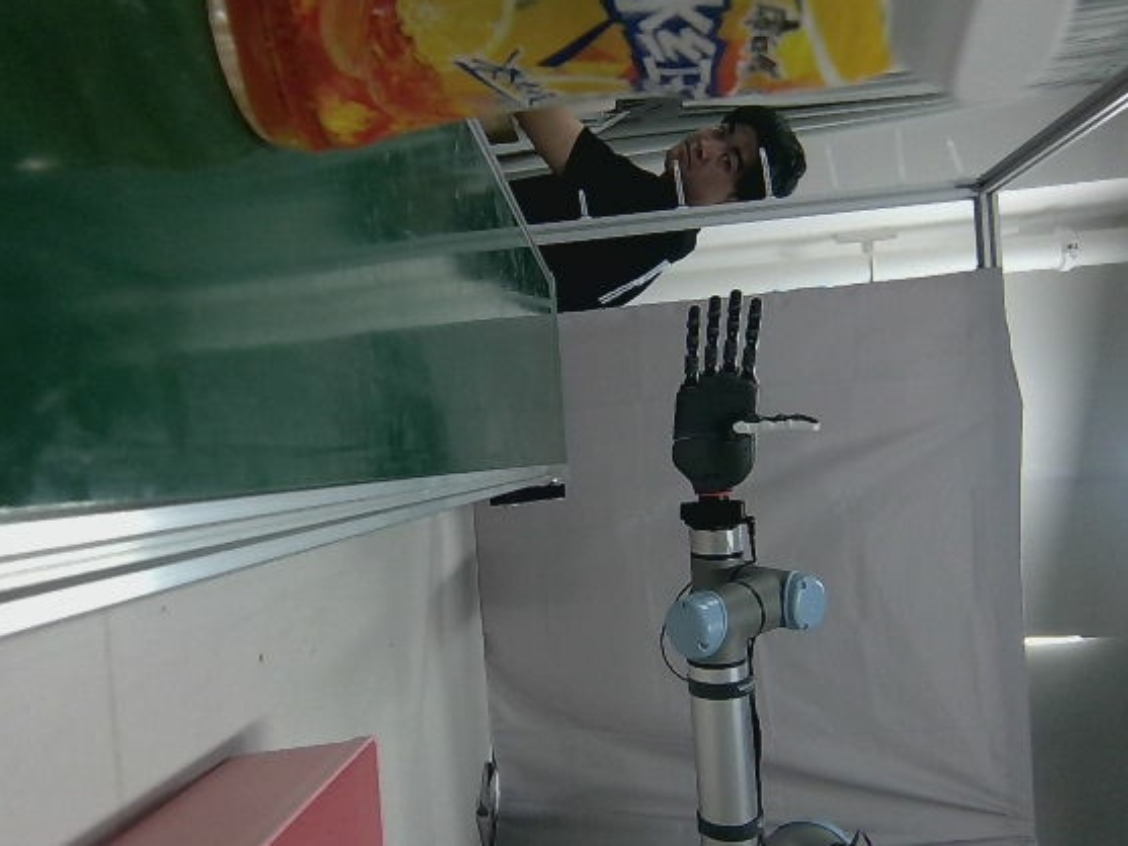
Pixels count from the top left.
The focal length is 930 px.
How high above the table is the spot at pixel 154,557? Relative to the table, the height of the spot at pixel 154,557 is 0 millimetres.
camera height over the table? The lens's height over the table is 98 millimetres.
